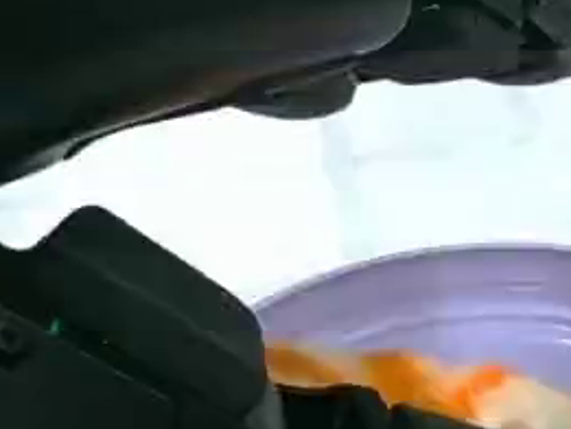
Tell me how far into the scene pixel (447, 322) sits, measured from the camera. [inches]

10.5 inches

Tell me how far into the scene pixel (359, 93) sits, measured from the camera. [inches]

18.5 inches

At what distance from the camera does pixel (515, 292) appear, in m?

0.265 meters

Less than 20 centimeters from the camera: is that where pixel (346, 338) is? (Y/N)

N

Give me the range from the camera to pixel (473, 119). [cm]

42.3 centimeters

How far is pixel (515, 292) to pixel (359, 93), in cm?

22.6 centimeters

